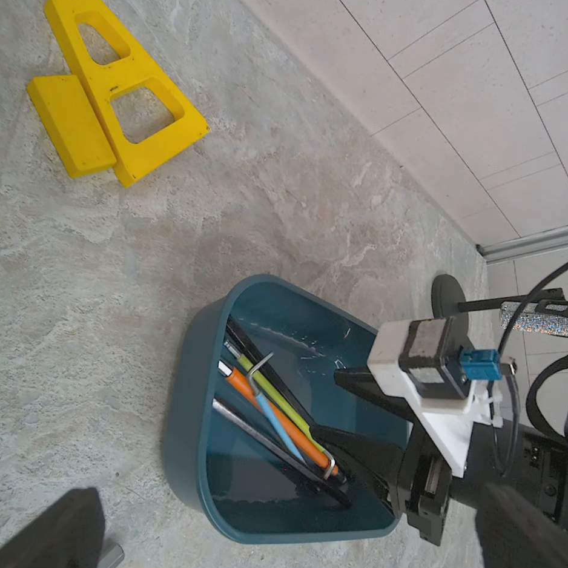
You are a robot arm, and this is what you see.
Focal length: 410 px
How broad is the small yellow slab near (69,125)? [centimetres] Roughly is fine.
3 centimetres
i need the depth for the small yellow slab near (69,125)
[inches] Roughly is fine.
10 inches
